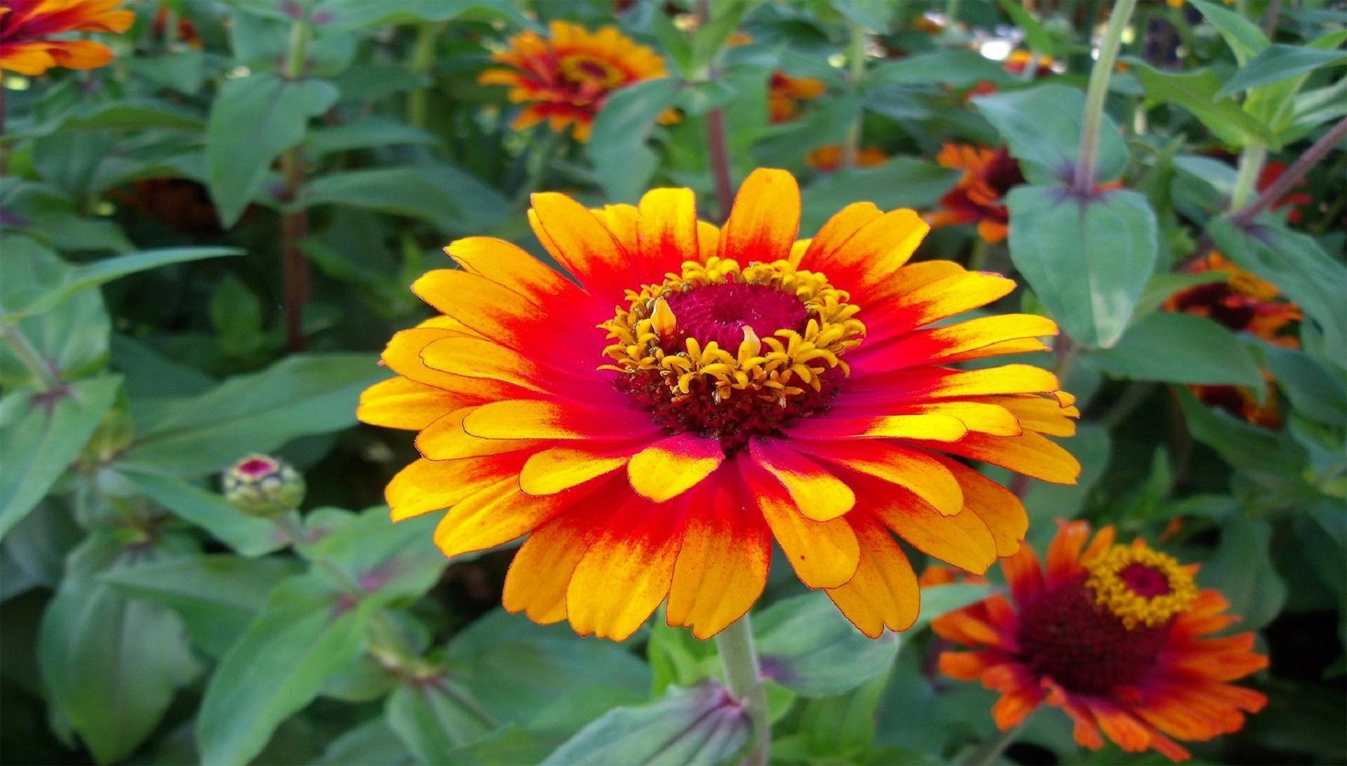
Length of the zinnia flower seen at (715, 412) in millimetres? Tell me briefly. Answer: Estimated 64 mm.
From this vantage point, how far off is the orange petal seen at (555, 421) in millimetres? Tell me briefly. Answer: 128 mm.
The green leaf seen at (253, 414) and the flower center disc seen at (732, 349): which one is nearer to the camera? Tell me briefly. Answer: I'd say the flower center disc.
Camera-to-zinnia flower seen at (715, 412) range in millimetres? Tell me briefly. Answer: Roughly 140 mm.
